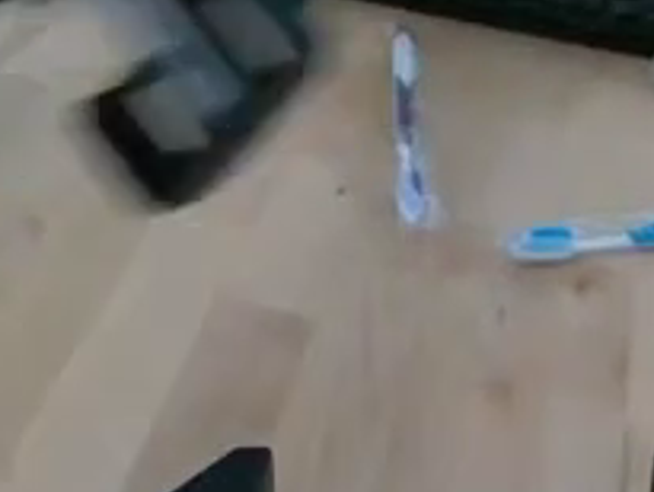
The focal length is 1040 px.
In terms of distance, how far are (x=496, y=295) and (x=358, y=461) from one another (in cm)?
11.8

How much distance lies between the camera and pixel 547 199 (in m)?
0.537

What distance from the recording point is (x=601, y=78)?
627 millimetres

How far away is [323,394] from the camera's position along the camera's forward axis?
0.430m

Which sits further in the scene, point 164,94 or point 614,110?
point 614,110

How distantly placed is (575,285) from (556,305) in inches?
0.74

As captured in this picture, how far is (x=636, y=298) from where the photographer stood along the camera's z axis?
0.484 m

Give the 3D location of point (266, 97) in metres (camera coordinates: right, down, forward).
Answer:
(-0.011, -0.028, 0.201)

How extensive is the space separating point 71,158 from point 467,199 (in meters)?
0.204

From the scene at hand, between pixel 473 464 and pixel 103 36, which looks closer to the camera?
pixel 473 464

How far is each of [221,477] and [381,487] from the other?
1.022ft

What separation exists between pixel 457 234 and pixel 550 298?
2.28 inches

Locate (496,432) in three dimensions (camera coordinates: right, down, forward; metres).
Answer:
(0.070, 0.077, 0.420)

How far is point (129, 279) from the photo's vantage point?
18.65 inches

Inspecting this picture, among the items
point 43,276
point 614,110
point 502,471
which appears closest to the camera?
point 502,471

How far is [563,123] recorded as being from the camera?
1.928 ft

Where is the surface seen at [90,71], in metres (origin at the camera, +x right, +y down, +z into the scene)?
(-0.133, -0.097, 0.595)

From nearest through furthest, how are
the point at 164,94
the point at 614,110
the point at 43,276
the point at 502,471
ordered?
the point at 164,94
the point at 502,471
the point at 43,276
the point at 614,110

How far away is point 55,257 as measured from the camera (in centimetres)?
48.2

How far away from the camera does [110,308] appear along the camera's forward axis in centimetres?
46.1

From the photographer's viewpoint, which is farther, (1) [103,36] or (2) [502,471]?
(1) [103,36]

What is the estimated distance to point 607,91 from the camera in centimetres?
61.6

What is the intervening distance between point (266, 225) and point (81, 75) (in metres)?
0.162
